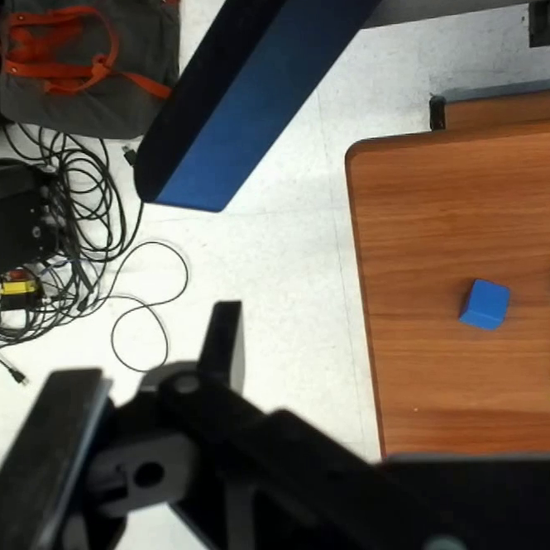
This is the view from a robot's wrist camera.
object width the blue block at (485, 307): 34 mm
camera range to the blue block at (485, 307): 506 mm
